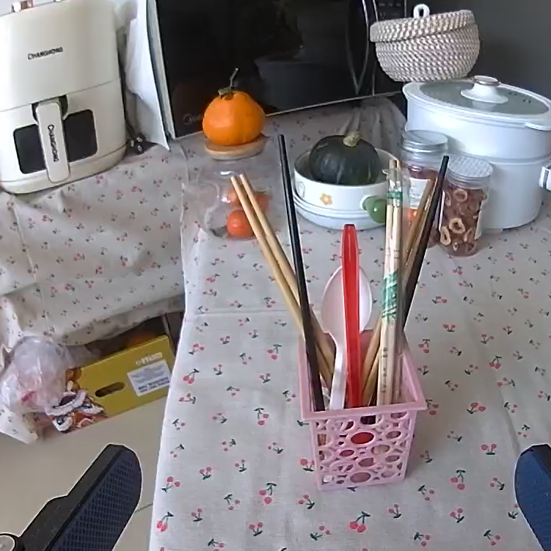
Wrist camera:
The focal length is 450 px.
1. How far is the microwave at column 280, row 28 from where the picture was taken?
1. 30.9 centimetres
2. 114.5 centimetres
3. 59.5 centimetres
3. 59.5 centimetres
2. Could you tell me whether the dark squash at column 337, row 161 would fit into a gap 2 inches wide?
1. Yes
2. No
2. No
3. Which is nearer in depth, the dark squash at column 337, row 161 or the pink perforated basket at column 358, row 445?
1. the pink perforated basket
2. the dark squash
1. the pink perforated basket
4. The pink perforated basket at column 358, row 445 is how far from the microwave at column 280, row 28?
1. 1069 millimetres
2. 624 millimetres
2. 624 millimetres
